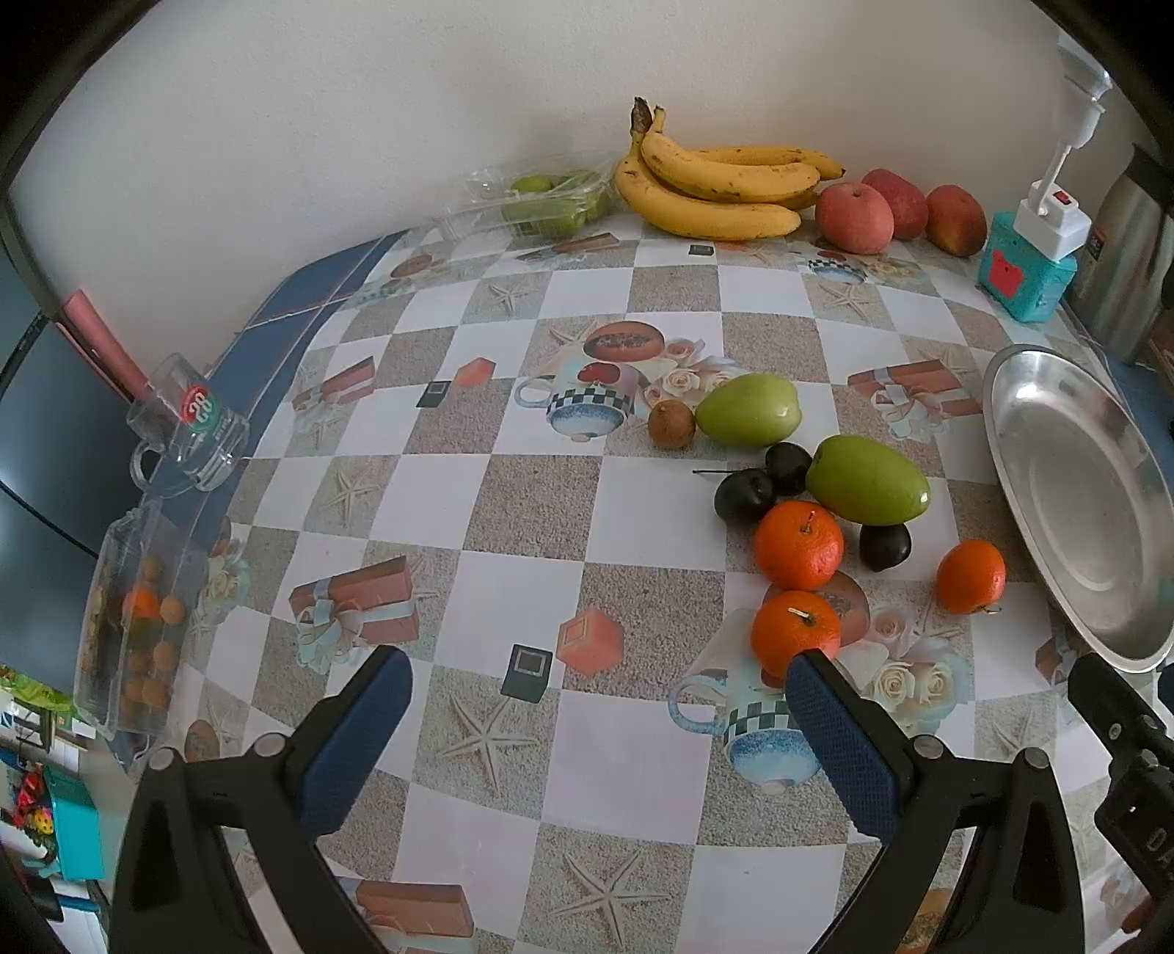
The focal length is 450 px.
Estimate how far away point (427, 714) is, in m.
0.19
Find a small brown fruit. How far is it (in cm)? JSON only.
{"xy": [670, 422], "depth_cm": 22.1}
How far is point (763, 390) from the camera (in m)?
0.20
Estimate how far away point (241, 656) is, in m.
0.22
